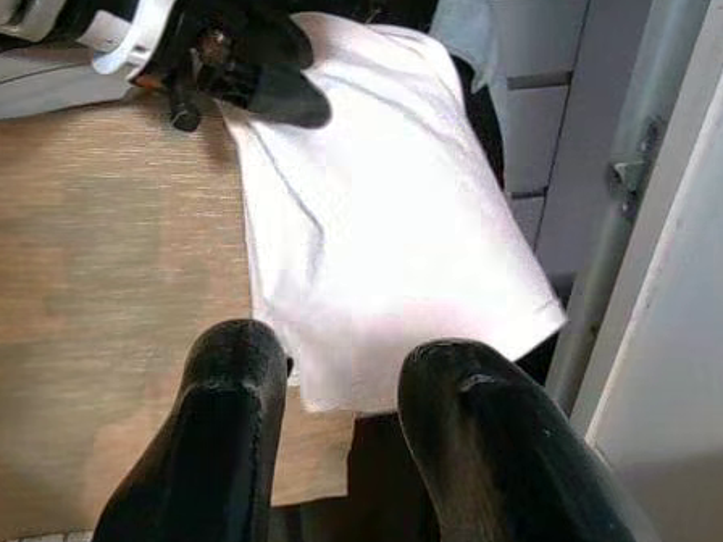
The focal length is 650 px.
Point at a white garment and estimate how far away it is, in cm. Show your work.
Pixel: (388, 247)
Edge pixels: (248, 257), (482, 153)
Apparent span = √((482 - 248)² + (257 - 153)²) = 256 px
True span ≈ 14.1 cm
Distance from the camera = focal length · true span / apparent span = 650 · 14.1 / 256 = 35.8 cm
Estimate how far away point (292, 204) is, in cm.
34.8
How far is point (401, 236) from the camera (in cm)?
34.8
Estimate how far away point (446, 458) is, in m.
0.084
